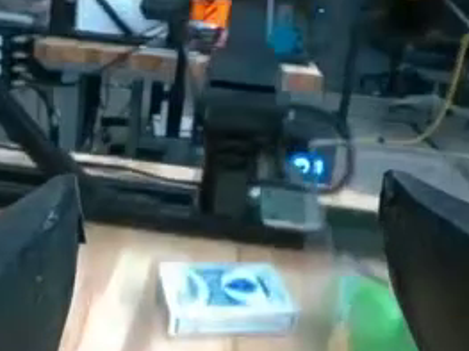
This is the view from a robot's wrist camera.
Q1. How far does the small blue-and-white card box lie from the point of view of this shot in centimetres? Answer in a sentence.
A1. The camera is 41.5 centimetres from the small blue-and-white card box.

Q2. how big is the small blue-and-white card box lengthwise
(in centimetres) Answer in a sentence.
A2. It's about 9.4 centimetres long.

